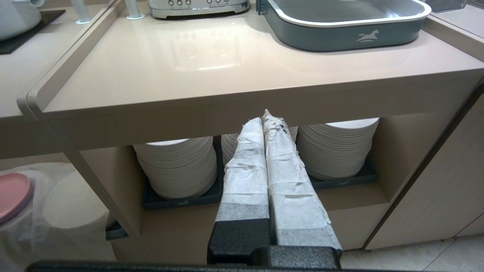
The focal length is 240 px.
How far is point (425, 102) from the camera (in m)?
0.487
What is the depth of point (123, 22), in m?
0.694
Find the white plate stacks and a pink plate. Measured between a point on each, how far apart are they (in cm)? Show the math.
White plate stacks: pixel (178, 166), depth ≈ 67.9 cm
Pink plate: pixel (13, 192), depth ≈ 73.6 cm
Offset across the image ≈ 54.0 cm
Depth offset = 73.6 − 67.9 = 5.7 cm
Straight-line distance = √(offset across the image² + depth offset²) = √(54.0² + 5.7²) = 54.3 cm
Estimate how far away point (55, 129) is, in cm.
40.7
